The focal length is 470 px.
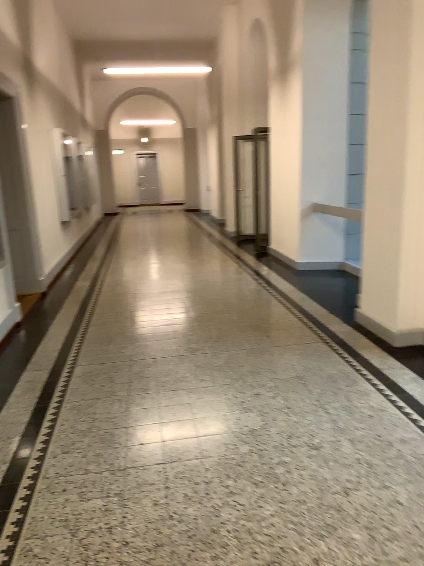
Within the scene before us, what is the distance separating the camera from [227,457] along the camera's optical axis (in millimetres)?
2432

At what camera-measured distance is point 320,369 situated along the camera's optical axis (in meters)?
3.44

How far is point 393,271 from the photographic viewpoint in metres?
3.81

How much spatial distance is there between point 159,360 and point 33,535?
1.83 meters

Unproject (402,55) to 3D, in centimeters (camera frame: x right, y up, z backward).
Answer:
(140, 167, -349)

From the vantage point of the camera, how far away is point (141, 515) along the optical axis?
6.74 ft

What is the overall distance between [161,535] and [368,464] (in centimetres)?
107

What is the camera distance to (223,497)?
2.14 m

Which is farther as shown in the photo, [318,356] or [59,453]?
[318,356]

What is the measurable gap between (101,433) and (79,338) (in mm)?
1695

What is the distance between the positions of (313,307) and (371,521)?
3.09m

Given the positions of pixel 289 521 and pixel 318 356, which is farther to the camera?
pixel 318 356

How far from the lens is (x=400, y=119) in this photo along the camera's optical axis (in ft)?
11.9

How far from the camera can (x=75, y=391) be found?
322 cm

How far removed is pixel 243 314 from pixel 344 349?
1281 millimetres

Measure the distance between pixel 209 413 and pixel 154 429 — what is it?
1.17 ft

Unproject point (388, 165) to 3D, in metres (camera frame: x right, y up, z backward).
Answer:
(1.41, 0.92, -3.77)

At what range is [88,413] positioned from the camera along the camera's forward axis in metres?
2.92

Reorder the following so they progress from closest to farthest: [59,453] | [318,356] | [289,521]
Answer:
[289,521] < [59,453] < [318,356]

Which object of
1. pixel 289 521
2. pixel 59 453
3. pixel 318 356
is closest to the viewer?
pixel 289 521

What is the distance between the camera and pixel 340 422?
107 inches

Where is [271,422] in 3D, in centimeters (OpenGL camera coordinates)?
(34, -82, -275)
